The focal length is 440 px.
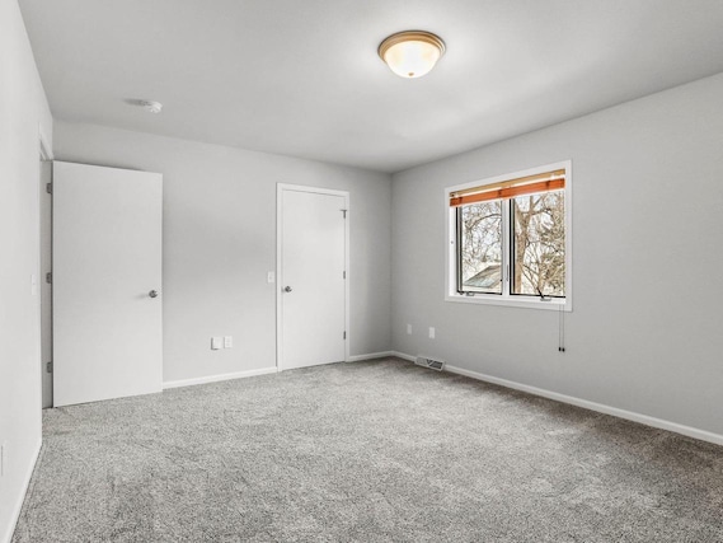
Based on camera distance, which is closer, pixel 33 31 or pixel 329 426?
pixel 33 31

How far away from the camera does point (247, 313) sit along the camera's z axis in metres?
4.72

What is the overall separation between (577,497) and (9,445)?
2.65 metres

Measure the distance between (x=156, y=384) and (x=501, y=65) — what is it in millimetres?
3853

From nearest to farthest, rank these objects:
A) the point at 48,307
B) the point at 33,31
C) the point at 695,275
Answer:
the point at 33,31 → the point at 695,275 → the point at 48,307

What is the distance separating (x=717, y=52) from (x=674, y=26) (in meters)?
0.53

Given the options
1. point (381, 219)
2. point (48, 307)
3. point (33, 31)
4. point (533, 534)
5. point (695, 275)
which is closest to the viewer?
point (533, 534)

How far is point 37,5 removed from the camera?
2.19 m

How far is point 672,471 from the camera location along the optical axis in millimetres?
2477

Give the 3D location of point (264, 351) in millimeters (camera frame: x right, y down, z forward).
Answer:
(-1045, 868, 4823)

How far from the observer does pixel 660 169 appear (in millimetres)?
3134

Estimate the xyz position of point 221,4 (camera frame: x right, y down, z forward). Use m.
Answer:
(-0.68, -1.31, 2.18)

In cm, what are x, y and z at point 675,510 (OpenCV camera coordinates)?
(148, 113, 208)

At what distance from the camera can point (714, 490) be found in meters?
2.26

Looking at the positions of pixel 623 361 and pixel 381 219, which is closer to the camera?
pixel 623 361

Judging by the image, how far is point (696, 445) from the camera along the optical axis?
9.27 ft

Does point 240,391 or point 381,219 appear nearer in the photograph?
point 240,391

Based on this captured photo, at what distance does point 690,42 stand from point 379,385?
11.4 feet

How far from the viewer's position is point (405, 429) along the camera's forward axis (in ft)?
10.4

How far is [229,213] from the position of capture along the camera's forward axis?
4624mm

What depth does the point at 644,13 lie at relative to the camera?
219 centimetres

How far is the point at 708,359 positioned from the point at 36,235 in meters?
4.42

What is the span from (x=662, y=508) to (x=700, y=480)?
0.48 metres
